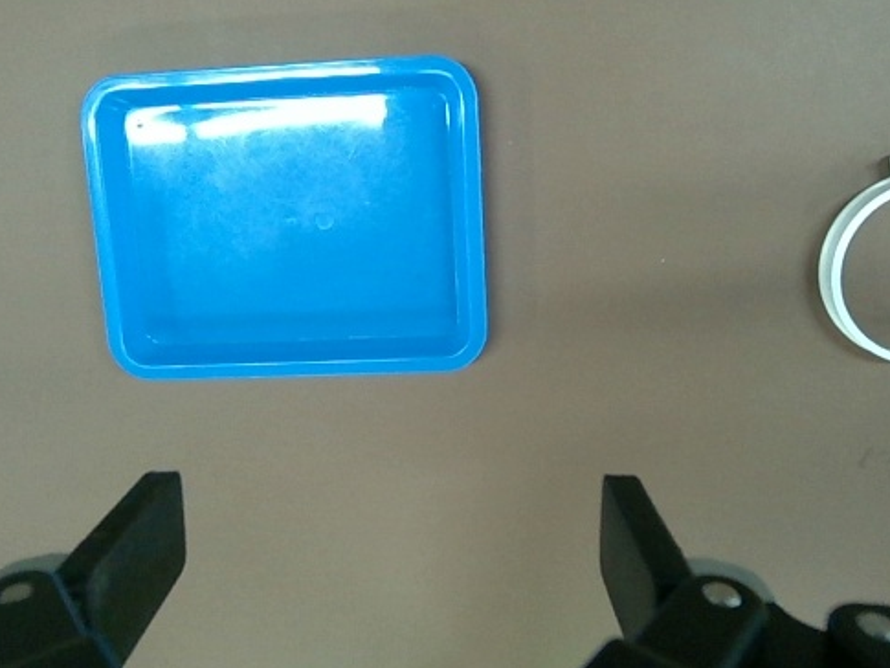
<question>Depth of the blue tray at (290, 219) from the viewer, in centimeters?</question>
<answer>62.6</answer>
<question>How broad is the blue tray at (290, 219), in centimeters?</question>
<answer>33.2</answer>
